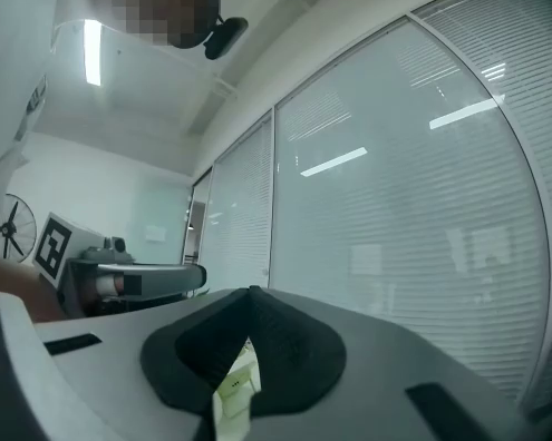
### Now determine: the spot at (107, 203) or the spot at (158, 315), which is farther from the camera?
spot at (107, 203)

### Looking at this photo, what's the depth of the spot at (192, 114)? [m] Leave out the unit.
2.19

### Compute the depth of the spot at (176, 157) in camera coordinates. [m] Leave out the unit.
2.45

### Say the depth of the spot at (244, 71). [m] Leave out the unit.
1.67

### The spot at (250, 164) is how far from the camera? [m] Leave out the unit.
1.28

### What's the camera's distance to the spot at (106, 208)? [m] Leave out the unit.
1.63

